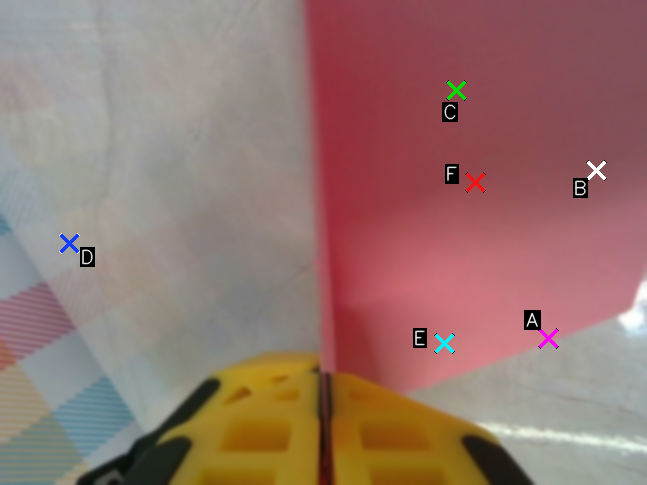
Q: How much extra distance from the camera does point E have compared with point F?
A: Something like 1.3 inches.
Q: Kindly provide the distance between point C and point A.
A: About 3.1 inches apart.
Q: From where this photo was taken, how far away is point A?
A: Maybe 4.8 inches.
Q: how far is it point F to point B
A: They're about 1.1 inches apart.
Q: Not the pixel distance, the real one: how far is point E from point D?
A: It's about 15.6 inches.
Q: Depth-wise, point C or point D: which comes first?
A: Point C is closer.
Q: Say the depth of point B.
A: 3.7 inches.
